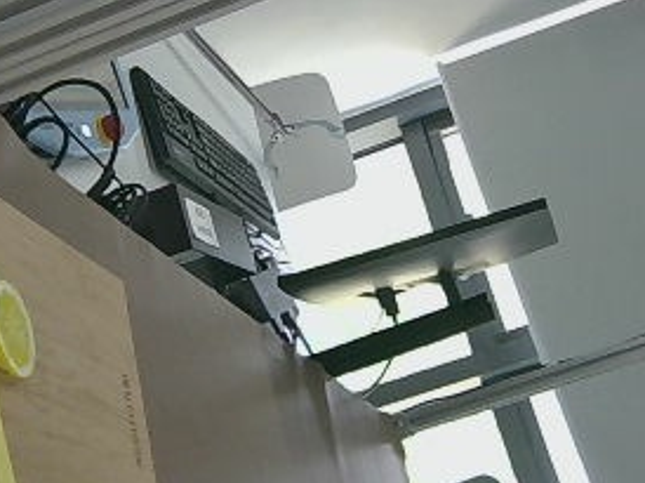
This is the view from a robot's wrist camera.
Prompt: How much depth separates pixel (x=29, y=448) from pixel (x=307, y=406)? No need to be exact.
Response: 0.7m.

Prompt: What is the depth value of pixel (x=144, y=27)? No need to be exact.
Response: 0.6m.

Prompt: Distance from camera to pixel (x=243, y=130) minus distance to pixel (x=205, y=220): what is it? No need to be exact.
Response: 0.6m.

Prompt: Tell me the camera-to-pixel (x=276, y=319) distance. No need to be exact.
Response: 1.5m.

